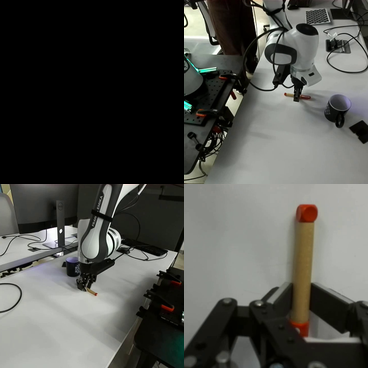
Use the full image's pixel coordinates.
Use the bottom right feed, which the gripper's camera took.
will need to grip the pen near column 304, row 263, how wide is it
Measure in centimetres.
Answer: 1.3 centimetres
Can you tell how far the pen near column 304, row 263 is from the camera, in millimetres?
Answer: 146 millimetres
